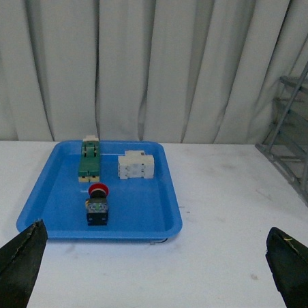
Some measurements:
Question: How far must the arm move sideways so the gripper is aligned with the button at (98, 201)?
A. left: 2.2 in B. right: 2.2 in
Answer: A

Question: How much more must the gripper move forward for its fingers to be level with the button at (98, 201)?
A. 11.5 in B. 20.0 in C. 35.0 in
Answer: A

